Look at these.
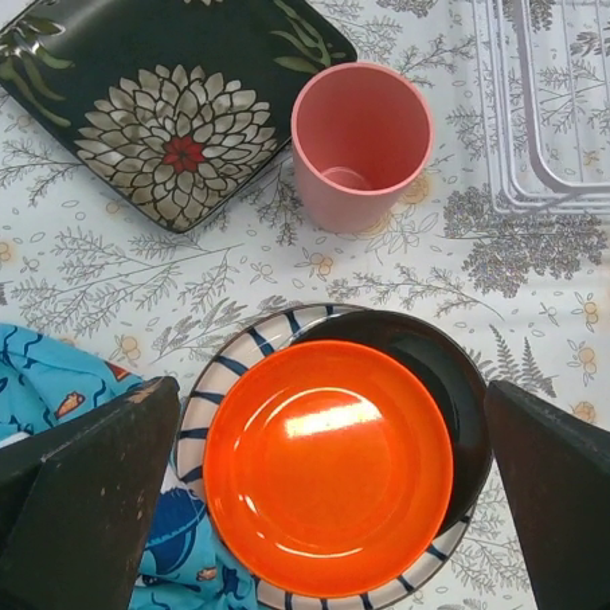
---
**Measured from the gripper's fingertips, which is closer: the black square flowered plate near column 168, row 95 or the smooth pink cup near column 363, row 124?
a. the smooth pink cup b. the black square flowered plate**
a. the smooth pink cup

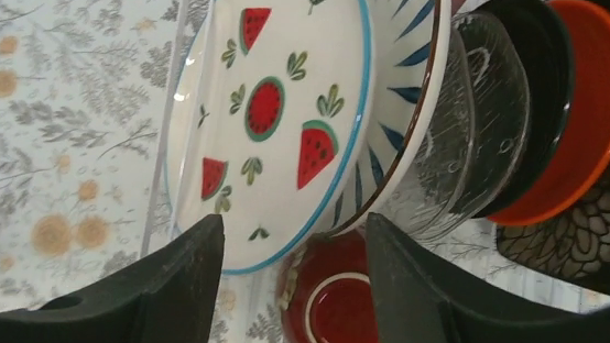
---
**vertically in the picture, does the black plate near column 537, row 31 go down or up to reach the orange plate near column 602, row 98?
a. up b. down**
b. down

